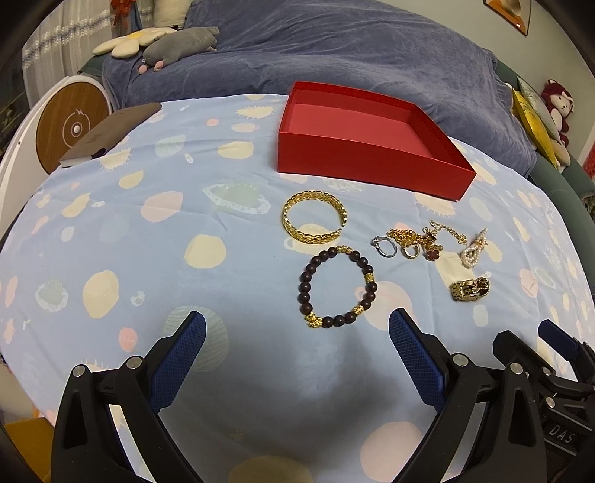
camera range to the gold watch at <469, 289> = 16.4 cm.
straight-line distance pixel <238, 296> to the empty red box at <372, 163> = 18.5 cm.
less depth (pixel <329, 375> vs pixel <273, 226>) = Pixel <329, 375>.
pixel <182, 139> distance from the gold watch at <469, 289> = 39.0 cm.
pixel <182, 139> z distance from camera = 27.2 cm.
